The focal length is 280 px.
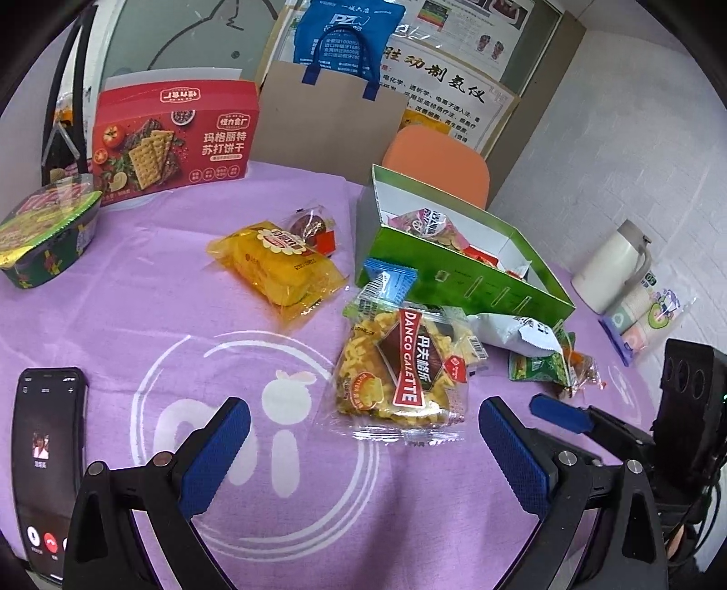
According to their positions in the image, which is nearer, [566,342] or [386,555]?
[386,555]

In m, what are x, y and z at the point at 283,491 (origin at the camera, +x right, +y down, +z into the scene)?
(-0.043, 0.092, 0.124)

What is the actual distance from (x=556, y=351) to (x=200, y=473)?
280 mm

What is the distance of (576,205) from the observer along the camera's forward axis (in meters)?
0.670

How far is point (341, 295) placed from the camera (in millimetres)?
243

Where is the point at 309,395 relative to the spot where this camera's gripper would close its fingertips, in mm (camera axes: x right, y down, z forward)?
(-35, 14, 40)

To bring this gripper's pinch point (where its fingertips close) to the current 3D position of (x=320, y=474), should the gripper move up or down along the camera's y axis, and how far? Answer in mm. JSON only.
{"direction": "down", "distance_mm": 52}

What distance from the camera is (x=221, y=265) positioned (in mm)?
216

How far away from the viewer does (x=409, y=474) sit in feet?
0.506

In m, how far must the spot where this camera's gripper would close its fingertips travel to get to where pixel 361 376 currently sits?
0.032

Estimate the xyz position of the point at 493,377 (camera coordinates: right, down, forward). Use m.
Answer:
(0.122, 0.056, 0.242)

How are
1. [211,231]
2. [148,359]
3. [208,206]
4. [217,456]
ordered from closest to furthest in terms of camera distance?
[217,456], [148,359], [211,231], [208,206]

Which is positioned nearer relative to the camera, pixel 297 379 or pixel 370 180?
pixel 297 379

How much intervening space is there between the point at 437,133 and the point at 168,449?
33.72 inches

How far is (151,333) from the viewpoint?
15.1cm

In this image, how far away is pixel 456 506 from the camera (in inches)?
5.72

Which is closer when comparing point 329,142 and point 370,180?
point 370,180

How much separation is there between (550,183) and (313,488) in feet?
3.724

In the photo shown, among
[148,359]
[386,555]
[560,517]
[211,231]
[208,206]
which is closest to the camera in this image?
[560,517]

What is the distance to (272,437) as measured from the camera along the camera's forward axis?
0.468 feet

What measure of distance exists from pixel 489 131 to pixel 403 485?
4.044 ft

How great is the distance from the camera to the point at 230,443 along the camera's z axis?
8.7 cm

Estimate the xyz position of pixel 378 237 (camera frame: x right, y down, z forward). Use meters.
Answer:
(0.011, -0.066, 0.222)

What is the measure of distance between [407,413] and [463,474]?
7.0 centimetres

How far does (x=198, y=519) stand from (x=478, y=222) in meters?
0.497

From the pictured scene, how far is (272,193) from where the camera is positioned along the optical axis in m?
0.337

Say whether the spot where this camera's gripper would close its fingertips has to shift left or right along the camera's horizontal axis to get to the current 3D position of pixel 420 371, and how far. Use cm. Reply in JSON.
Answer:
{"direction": "right", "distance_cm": 3.6}
